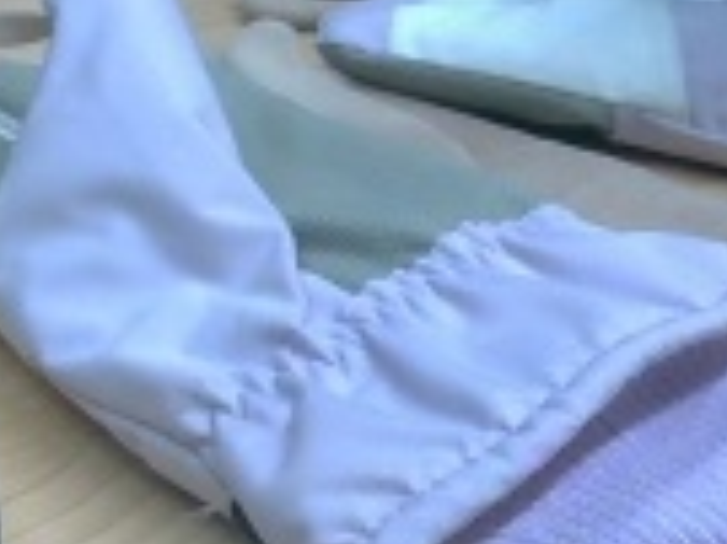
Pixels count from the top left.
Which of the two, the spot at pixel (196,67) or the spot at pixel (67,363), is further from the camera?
Probably the spot at pixel (196,67).
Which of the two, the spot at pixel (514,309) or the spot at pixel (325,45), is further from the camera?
Probably the spot at pixel (325,45).
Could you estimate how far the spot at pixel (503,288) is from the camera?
Estimated at 20.1 centimetres.
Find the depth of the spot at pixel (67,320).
Around 22.0 centimetres.
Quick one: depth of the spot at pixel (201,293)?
About 21.6 centimetres from the camera.
